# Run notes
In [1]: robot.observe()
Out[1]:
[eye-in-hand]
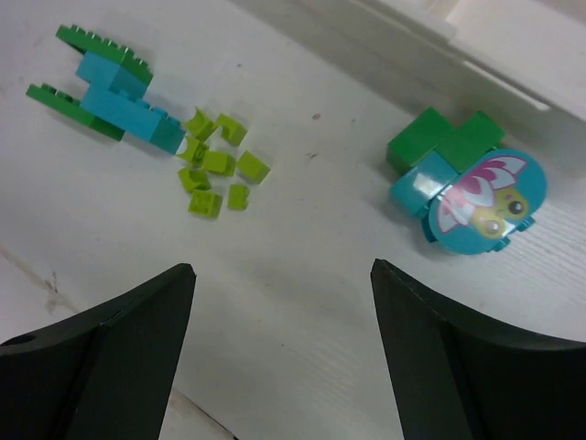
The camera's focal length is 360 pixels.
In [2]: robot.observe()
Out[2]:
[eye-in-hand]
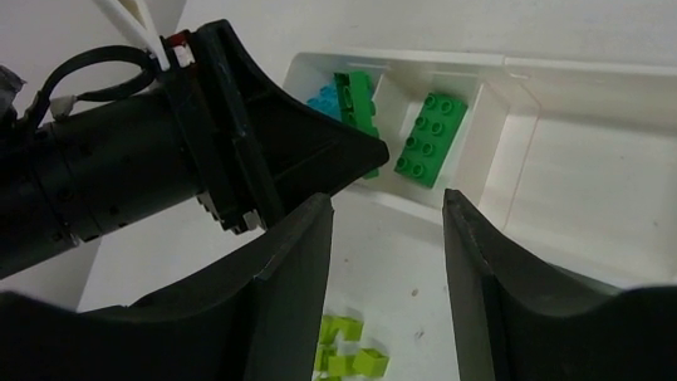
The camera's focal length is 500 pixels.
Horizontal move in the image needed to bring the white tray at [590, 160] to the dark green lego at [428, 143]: left.
